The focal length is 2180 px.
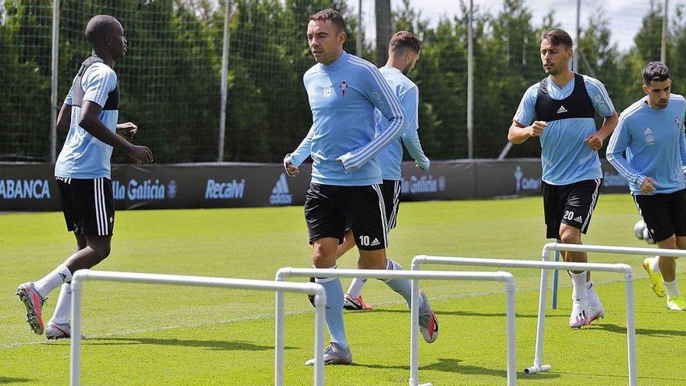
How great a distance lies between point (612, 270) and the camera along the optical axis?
11.7 metres

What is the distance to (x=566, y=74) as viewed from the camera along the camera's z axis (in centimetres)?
1720

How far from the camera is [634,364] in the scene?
36.3 feet

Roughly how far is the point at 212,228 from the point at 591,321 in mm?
19410

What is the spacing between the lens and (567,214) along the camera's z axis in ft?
55.7

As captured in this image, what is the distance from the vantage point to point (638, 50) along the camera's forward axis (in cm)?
7746

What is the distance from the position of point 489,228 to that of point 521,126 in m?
18.9

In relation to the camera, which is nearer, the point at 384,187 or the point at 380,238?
the point at 380,238

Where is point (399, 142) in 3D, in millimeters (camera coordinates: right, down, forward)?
(492, -441, 18968)

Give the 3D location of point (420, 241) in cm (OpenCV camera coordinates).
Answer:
(112, 70, 3140)

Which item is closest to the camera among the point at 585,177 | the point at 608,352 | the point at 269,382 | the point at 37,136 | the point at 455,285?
the point at 269,382

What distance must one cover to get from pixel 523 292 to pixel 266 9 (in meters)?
36.9

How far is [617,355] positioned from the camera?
1420 centimetres

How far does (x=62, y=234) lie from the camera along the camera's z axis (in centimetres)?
3189

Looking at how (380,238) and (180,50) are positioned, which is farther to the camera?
(180,50)

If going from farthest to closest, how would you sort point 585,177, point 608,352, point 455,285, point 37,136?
point 37,136 → point 455,285 → point 585,177 → point 608,352

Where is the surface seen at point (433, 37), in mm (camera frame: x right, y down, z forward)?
(2745, -4689, 65861)

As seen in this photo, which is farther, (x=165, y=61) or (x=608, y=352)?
(x=165, y=61)

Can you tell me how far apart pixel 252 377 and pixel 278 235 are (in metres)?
20.5

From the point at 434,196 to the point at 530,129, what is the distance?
37843 mm

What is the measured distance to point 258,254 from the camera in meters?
27.0

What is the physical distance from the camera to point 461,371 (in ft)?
43.0

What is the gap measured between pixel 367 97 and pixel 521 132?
349cm
